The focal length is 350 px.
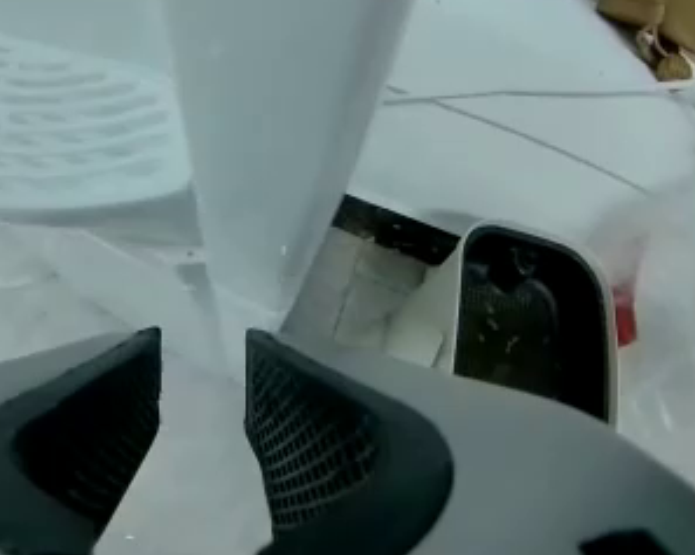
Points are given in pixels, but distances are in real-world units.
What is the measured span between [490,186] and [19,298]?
26.13 inches

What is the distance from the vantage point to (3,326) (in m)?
0.374

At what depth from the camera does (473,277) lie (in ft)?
1.403

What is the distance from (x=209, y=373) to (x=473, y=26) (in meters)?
0.484

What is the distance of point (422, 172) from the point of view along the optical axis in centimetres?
42.6

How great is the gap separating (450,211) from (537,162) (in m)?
0.130

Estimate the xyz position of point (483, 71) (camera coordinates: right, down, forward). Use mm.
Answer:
(135, -173, 298)

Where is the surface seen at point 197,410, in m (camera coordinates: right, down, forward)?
(-0.176, 0.180, 0.436)

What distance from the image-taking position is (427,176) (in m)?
0.431

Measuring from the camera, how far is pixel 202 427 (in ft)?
1.414

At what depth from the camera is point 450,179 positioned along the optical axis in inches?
16.73

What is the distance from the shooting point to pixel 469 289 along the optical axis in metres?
0.430

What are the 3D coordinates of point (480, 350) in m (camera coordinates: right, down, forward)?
(0.152, 0.084, 0.436)

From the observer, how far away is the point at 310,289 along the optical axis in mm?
542

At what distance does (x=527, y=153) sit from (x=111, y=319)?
55.0 centimetres

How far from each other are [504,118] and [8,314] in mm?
689

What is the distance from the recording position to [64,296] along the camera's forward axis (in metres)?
0.419
